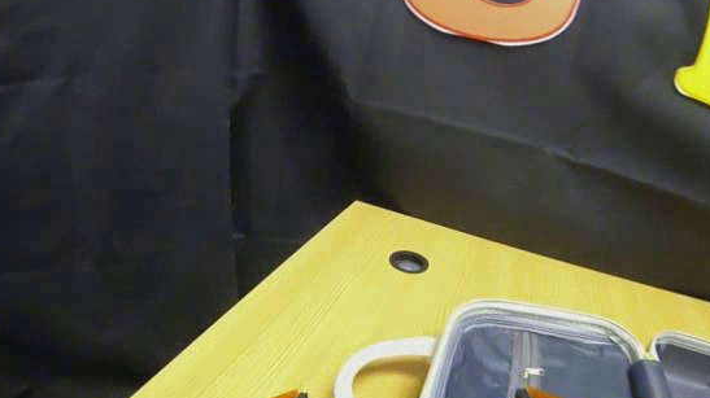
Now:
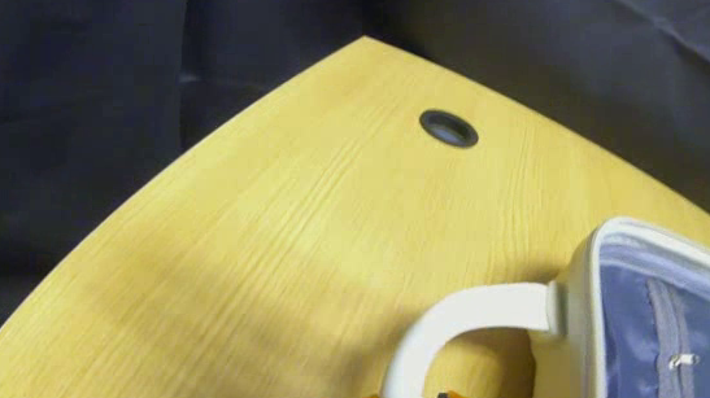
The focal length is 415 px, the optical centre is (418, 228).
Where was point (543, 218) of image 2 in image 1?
hidden
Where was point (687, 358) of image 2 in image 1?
[535, 371]
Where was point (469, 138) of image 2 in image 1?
[422, 266]
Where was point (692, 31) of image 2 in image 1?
[575, 151]
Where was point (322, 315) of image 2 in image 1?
[328, 360]
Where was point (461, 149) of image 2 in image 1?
[416, 275]
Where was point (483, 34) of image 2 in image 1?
[431, 189]
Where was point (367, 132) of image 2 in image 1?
[356, 270]
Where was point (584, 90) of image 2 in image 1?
[509, 214]
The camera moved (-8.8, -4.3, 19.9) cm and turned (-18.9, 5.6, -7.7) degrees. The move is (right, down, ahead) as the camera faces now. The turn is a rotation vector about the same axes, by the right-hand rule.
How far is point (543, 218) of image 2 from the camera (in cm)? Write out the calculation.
Match in image 1: hidden, so can't triangulate
Estimated depth ~ 30.5 cm
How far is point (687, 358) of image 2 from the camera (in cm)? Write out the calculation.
Match in image 1: (535, 371)
Lens distortion: too large to triangulate
Estimated depth ~ 18.0 cm
